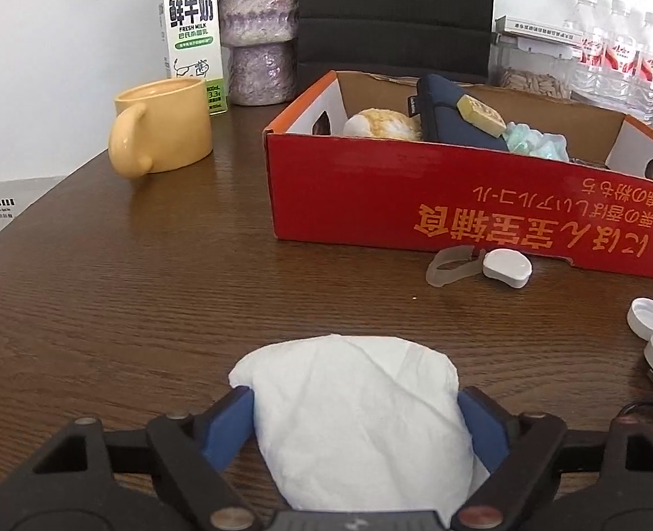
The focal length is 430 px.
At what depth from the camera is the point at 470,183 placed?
0.723 feet

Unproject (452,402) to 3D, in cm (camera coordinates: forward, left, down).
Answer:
(13.7, -4.3, 4.8)

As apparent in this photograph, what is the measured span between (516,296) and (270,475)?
6.35 inches

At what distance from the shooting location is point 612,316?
0.663 ft

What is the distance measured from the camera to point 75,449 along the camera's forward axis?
7.9 cm

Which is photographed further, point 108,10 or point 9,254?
point 108,10

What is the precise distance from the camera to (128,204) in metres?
0.330

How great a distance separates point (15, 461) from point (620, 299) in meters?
0.336

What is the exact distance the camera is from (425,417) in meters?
0.133

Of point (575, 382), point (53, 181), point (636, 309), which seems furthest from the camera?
point (53, 181)

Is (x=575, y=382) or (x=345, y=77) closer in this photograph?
(x=575, y=382)

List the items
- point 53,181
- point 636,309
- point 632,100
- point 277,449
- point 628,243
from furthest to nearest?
point 53,181
point 632,100
point 628,243
point 636,309
point 277,449

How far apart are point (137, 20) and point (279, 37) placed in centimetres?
32.7

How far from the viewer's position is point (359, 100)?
0.423 m

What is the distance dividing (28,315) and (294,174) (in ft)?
0.616

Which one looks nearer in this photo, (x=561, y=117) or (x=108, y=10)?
(x=561, y=117)

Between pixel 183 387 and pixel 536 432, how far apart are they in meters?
0.145

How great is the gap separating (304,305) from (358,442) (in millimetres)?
97

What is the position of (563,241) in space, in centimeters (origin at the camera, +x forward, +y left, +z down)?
(23.0, -14.4, -1.6)

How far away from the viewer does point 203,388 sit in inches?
6.87

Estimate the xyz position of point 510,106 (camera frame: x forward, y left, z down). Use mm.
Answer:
(391, -188, -169)

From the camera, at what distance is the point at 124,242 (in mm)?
279

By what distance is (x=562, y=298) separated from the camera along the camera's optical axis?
0.712 feet
